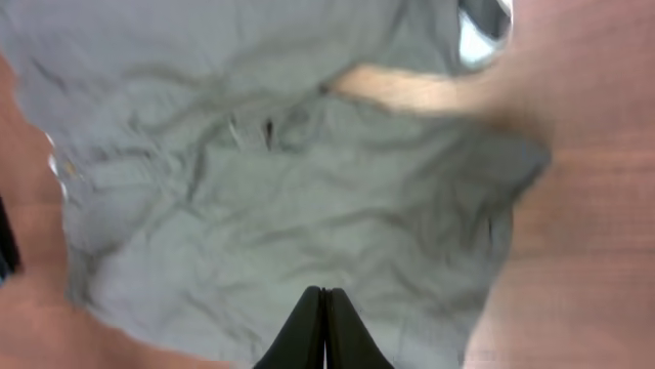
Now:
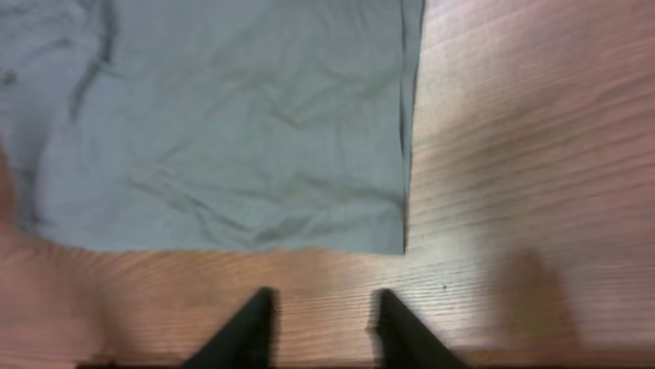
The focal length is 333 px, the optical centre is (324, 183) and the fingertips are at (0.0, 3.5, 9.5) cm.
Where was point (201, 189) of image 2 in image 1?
[258, 325]
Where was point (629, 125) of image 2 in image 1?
out of view
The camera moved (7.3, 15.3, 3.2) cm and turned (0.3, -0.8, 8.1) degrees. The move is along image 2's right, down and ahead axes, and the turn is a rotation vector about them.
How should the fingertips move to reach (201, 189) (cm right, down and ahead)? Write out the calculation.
Same point in image 1: (258, 325)
Lens distortion: small
With the camera's turn undone = (258, 325) rotated by (-0.3, 0.8, -8.1) degrees = (283, 334)
Parallax in y = 334 - 189 = 145 px
Pixels from centre = 334 - 183 = 151 px
Depth = (focal length × move down - pixels from centre × move ahead) / parallax = (333 × 15.3 - 151 × 3.2) / 145 = (5094.9 - 483.2) / 145 = 4611.7 / 145 = 31.8 cm
Right of the camera = (x - centre x) × depth / focal length = (201 - 324) × 31.8 / 333 = -11.7 cm
Down from the camera = (y - centre y) × depth / focal length = (189 - 183) × 31.8 / 333 = 0.6 cm
Offset = (right, down, depth) - fingertips = (-11.7, 0.6, 31.8) - (0.0, 3.5, 9.5) = (-11.7, -2.9, 22.3) cm
Would the fingertips close on that exact spot? no
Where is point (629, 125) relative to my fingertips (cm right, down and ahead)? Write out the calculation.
Same point in image 1: out of view, so can't triangulate
Depth ≈ 19.5 cm
Right of the camera ≈ 18.1 cm
Down from the camera ≈ -3.4 cm
Offset = (right, down, depth) - fingertips = (18.1, -3.4, 19.5) - (0.0, 3.5, 9.5) = (18.1, -6.9, 10.0) cm
Would the fingertips close on that exact spot? no
